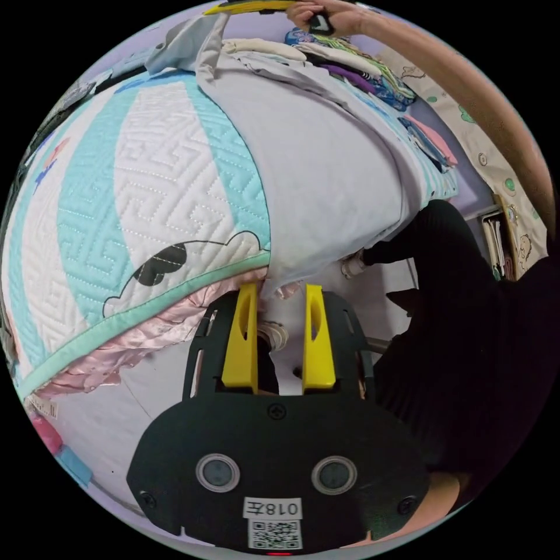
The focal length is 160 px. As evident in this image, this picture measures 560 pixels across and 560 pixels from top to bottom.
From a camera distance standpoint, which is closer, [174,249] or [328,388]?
[328,388]

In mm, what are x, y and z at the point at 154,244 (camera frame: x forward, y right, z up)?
(84, -80, 26)

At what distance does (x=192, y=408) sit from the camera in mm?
44

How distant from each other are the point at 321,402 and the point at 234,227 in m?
0.111

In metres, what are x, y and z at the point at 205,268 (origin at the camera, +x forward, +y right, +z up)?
(0.106, -0.053, 0.012)

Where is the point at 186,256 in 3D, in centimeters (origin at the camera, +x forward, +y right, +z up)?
(9.7, -6.2, 1.9)

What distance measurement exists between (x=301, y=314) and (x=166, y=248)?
2.192 feet

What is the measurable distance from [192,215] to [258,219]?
0.153 feet

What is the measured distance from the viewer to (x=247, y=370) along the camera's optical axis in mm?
67

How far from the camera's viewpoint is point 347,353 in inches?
2.87

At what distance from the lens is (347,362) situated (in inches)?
2.72

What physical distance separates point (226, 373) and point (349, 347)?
60 millimetres

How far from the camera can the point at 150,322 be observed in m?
0.099

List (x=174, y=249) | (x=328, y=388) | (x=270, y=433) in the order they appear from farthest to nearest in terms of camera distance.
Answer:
(x=174, y=249) > (x=328, y=388) > (x=270, y=433)

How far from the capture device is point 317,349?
0.248ft

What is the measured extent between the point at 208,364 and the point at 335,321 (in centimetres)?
7.0

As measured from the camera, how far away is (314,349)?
0.075 meters

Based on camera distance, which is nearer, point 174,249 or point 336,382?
point 336,382

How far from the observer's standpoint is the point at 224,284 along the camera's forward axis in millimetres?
120

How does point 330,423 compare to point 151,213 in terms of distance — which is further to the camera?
point 151,213

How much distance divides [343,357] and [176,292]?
110 millimetres

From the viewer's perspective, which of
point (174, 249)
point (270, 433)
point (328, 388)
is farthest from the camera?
point (174, 249)

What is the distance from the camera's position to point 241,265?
119mm
